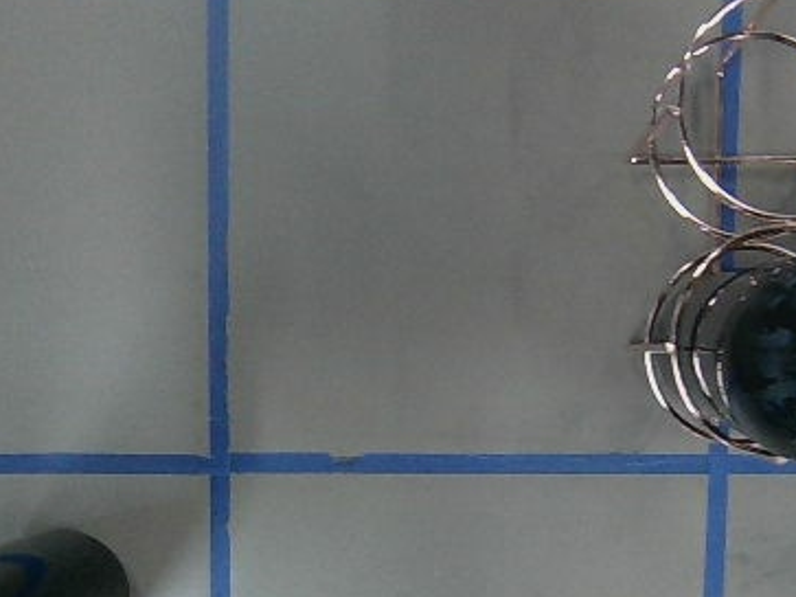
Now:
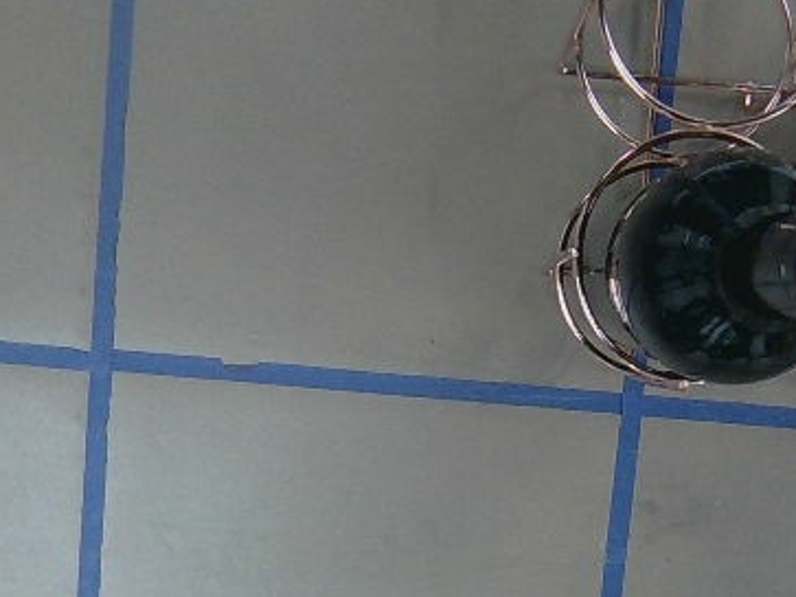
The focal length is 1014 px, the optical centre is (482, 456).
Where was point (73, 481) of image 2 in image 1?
[200, 577]
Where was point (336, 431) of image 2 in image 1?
[441, 511]
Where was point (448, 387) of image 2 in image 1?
[543, 462]
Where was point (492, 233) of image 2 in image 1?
[574, 315]
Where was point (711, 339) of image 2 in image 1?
out of view
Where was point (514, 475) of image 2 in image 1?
[611, 539]
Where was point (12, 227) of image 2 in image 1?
[128, 347]
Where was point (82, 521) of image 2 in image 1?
out of view
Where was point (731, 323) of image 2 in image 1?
out of view
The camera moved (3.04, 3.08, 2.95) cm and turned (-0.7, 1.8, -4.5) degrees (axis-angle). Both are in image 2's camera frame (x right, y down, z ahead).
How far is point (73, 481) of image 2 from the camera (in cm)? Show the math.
Match in image 1: (200, 577)
Lens distortion: small
Without the rotation = (200, 577) rotated by (0.7, -1.8, 4.5) degrees = (158, 542)
Disparity in x = 158 − 73 = 85 px
Pixels from centre = 158 − 482 = -324 px
Depth = (focal length × move right − pixels from centre × move ahead) ÷ disparity = (1014 × 3.04 − (-324) × 2.95) ÷ 85 = (3082.56 − (-955.8)) ÷ 85 = 4038.36 ÷ 85 = 47.5 cm
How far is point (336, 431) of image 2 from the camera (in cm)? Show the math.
Match in image 1: (441, 511)
Lens distortion: small
Without the rotation = (441, 511) rotated by (0.7, -1.8, 4.5) degrees = (405, 494)
Disparity in x = 405 − 336 = 69 px
Pixels from centre = 405 − 482 = -77 px
Depth = (focal length × move right − pixels from centre × move ahead) ÷ disparity = (1014 × 3.04 − (-77) × 2.95) ÷ 69 = (3082.56 − (-227.15)) ÷ 69 = 3309.71 ÷ 69 = 48.0 cm
